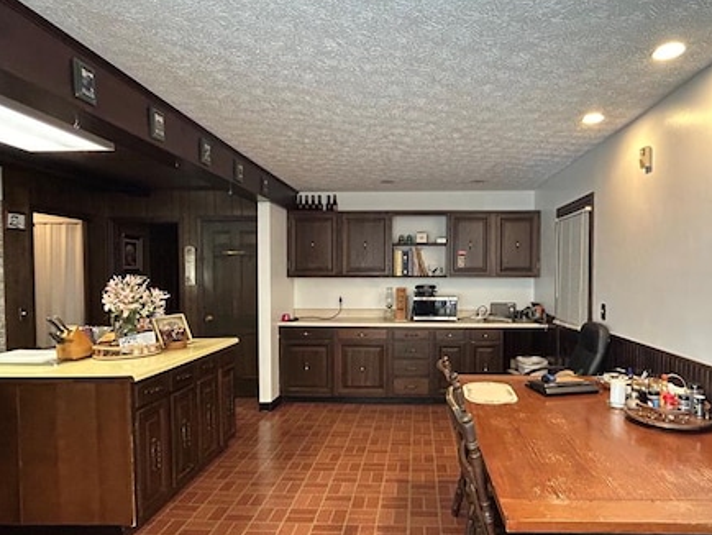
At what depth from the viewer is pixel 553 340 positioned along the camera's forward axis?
4.77m

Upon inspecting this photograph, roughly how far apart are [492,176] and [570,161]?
32.3 inches

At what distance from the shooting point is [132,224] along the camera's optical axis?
20.3 feet

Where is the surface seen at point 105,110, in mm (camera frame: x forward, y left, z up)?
(2564, 1166, 732)

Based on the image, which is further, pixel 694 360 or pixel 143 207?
pixel 143 207

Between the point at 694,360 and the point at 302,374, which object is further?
the point at 302,374

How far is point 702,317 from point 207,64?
2670 mm

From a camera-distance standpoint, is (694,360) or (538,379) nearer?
(694,360)

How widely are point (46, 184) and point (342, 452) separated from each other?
4.02m

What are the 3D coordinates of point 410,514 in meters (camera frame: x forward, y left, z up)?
(2.93, -0.33, -1.47)

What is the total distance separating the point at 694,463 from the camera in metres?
1.64

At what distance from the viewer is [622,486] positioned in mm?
1459

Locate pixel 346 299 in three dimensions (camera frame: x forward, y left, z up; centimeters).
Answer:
(616, 9, -40)

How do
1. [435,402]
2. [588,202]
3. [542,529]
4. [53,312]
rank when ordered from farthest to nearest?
[53,312] → [435,402] → [588,202] → [542,529]

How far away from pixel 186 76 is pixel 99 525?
239 cm

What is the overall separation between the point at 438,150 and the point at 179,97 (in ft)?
6.38

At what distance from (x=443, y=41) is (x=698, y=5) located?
3.15 feet

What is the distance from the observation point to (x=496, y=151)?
4046mm

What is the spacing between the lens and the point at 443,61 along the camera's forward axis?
2391 mm

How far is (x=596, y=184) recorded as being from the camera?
3.80 metres

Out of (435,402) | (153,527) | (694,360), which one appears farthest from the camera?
(435,402)

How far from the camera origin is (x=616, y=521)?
1259mm

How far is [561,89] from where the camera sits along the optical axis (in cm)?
269
